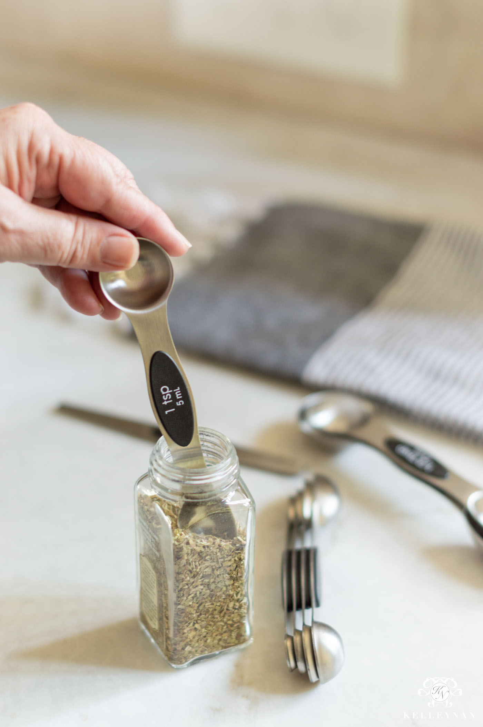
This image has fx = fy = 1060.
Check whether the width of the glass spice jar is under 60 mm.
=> Yes
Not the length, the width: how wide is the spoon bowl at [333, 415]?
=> Around 44 mm across.
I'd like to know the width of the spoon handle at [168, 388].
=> roughly 17 mm
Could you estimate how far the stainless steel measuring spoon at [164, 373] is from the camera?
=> I'd estimate 451 mm.
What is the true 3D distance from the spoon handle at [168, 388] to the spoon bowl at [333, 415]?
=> Just about 173 mm.
